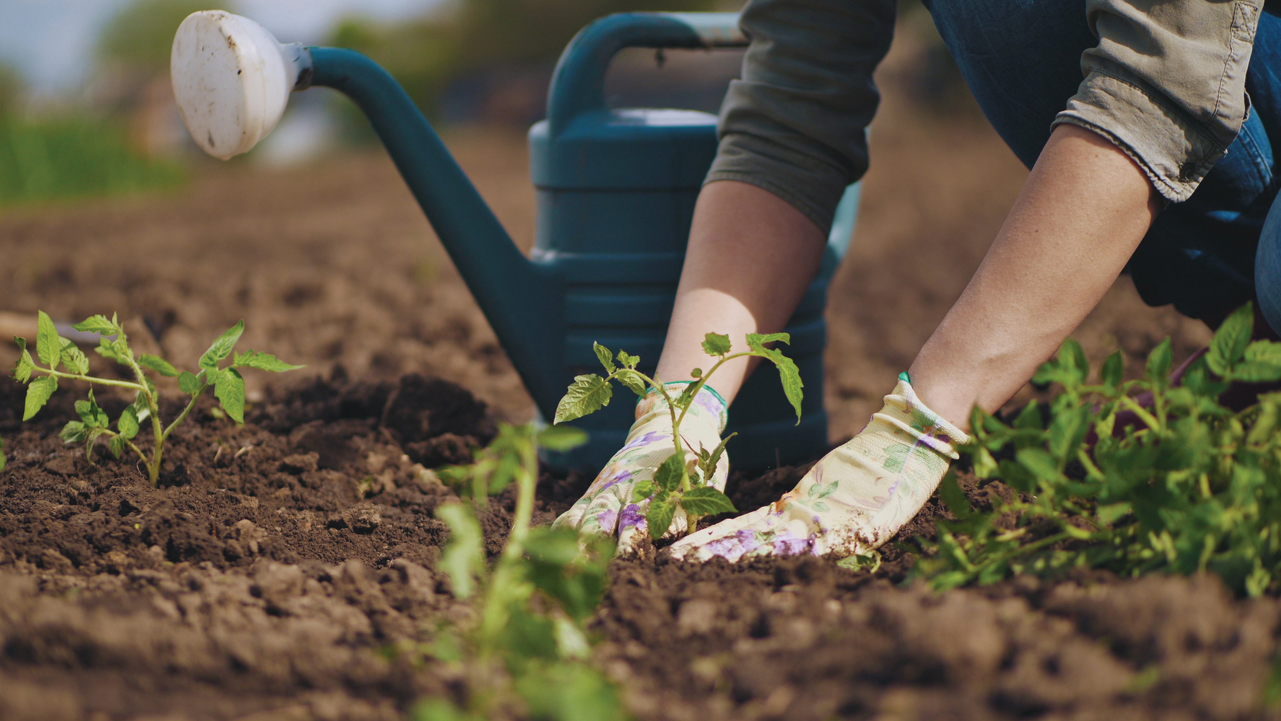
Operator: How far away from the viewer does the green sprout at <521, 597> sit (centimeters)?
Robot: 65.1 centimeters
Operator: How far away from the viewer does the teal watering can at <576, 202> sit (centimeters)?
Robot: 107.2 centimeters
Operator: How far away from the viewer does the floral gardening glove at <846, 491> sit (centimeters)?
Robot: 81.8 centimeters
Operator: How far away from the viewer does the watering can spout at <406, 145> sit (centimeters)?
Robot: 101.6 centimeters
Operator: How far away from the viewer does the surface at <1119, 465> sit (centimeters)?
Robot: 67.9 centimeters
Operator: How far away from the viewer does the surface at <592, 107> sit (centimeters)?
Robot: 109.7 centimeters
